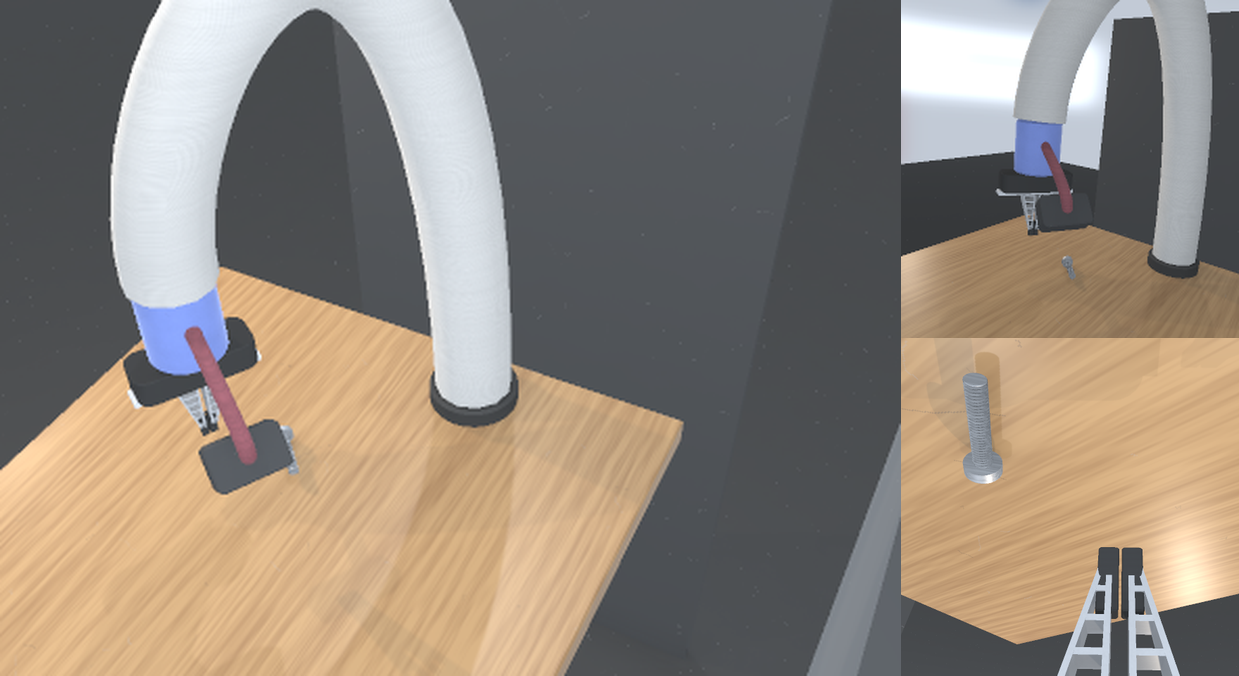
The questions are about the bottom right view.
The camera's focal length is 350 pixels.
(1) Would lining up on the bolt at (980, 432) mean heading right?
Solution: nope
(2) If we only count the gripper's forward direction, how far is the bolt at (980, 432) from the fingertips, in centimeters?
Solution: 6 centimeters more.
